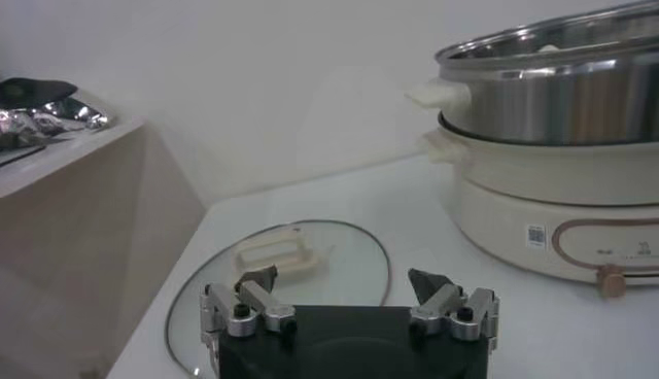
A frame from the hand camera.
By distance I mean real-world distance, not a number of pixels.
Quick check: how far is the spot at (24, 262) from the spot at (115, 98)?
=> 485 mm
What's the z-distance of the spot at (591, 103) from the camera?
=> 244 mm
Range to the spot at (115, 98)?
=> 655 mm
